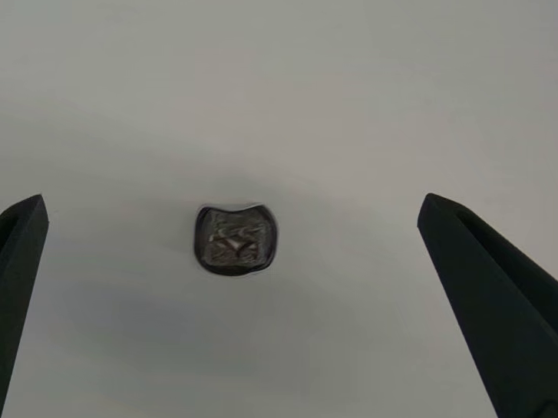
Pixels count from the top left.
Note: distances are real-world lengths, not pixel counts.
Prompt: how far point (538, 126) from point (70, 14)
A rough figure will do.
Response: 0.20m

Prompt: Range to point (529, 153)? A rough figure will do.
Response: 0.22m

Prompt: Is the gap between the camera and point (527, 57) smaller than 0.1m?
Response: No

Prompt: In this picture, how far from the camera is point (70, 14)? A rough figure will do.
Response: 0.20m

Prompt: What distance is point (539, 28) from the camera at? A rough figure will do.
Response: 0.22m

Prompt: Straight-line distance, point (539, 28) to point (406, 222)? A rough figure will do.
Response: 0.09m

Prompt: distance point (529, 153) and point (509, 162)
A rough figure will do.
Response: 0.01m

